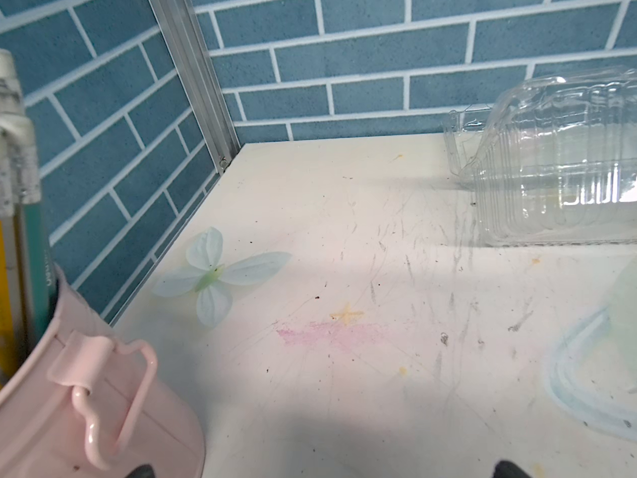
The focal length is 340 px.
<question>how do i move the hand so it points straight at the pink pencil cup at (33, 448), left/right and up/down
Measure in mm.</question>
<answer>left 85, up 1</answer>
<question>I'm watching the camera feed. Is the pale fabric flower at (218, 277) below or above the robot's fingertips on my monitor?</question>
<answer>above</answer>
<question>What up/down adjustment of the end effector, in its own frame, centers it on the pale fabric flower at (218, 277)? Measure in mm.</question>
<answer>down 44</answer>
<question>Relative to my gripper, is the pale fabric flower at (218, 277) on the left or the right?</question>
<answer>left</answer>
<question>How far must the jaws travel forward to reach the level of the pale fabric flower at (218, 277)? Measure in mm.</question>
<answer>187</answer>
